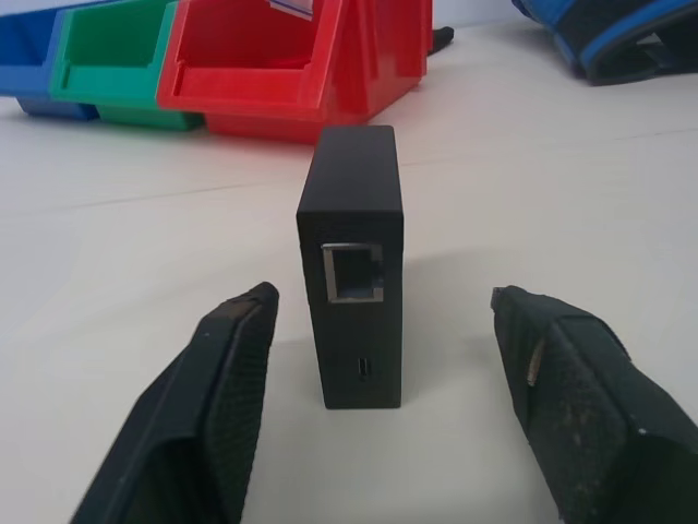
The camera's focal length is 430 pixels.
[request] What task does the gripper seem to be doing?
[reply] It seems to be lining up to grasp the object standing between its fingers.
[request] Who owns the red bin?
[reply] The photo can't tell us who owns the red bin.
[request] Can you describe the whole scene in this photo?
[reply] A small black box-shaped device with a square metal-rimmed port stands upright on a white surface between two dark gripper fingers. Behind it are blue, green and red plastic bins, and a blue and black item sits at the top right.
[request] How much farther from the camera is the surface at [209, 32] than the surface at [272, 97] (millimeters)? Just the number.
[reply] 48
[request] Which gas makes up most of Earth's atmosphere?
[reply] Nitrogen makes up most of Earth's atmosphere.
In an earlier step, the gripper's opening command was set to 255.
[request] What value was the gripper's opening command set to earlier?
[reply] The gripper's opening command was set to 255.
